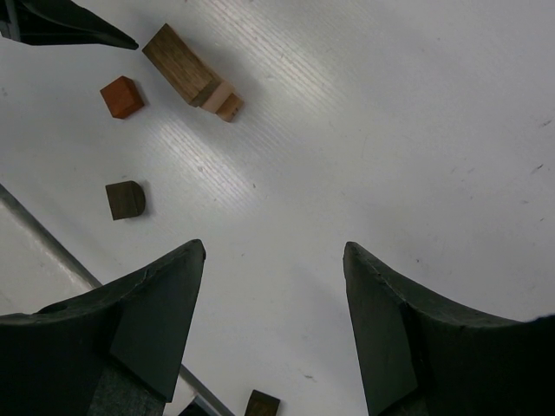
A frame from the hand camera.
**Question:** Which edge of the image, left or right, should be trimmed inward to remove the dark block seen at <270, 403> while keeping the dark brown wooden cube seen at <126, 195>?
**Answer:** Right.

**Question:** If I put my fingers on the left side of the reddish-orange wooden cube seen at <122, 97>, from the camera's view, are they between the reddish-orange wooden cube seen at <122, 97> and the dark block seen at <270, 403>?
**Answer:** No.

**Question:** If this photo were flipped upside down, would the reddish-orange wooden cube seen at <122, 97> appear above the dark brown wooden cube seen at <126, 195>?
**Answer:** No.

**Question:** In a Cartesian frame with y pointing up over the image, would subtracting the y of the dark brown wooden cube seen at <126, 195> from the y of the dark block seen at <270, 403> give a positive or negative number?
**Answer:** Negative.

